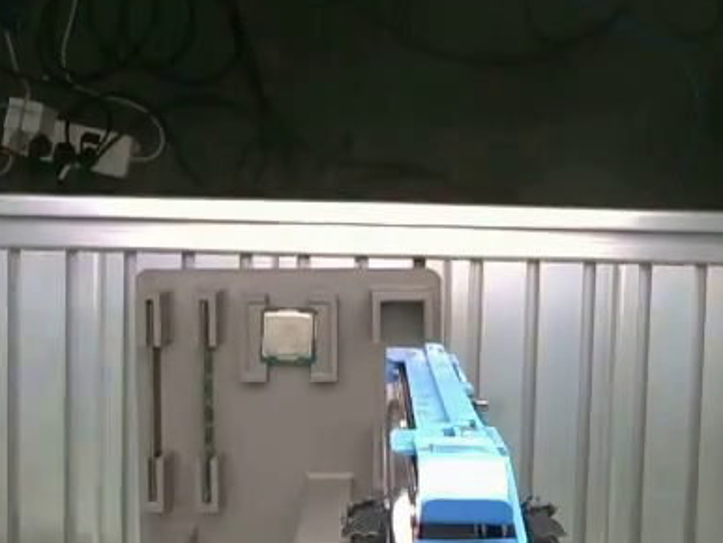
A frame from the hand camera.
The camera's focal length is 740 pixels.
The camera depth at the point at (x=373, y=538) is 14.1 centimeters.
The distance separating the chip at (x=291, y=336) and the point at (x=399, y=167) is roughly 85.9 centimeters.
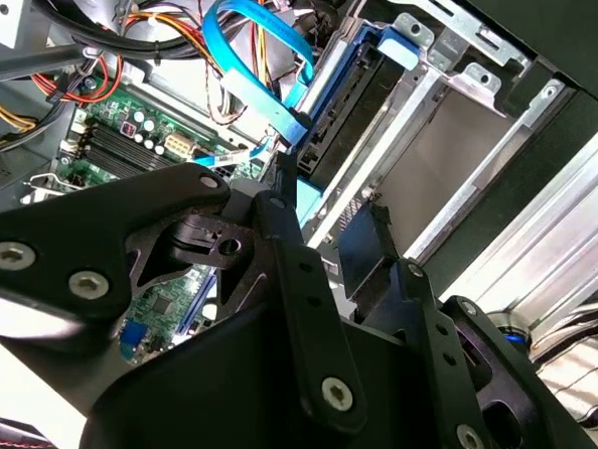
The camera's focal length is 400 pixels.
The camera depth at the point at (x=485, y=108) is 21.0 centimeters.
The distance separating the blue-framed disk at (x=350, y=101) and the point at (x=17, y=370) is roughly 15.4 centimeters.
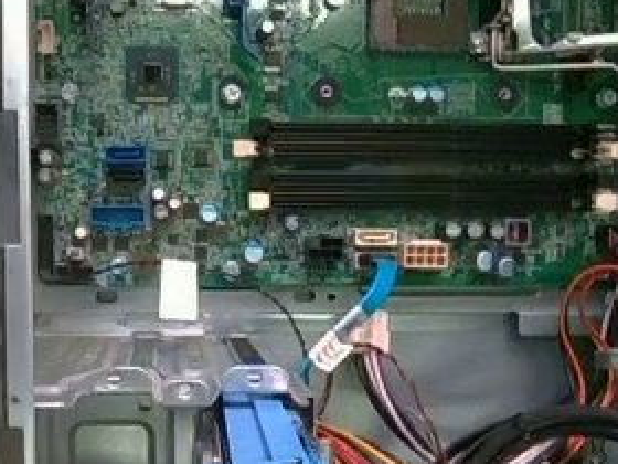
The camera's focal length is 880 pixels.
The camera depth at the point at (x=215, y=292) is 36.0 centimeters.
The distance separating the motherboard at (x=336, y=9) and the point at (x=109, y=32) is roughly 9.3 centimeters.
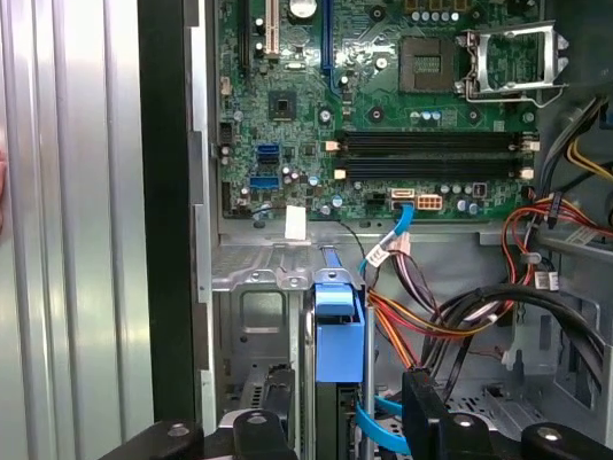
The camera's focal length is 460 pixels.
The camera depth at the point at (x=325, y=223) is 35.8 centimeters.
The distance separating the disk at (x=338, y=337) and the point at (x=606, y=6) is roughly 26.8 centimeters.
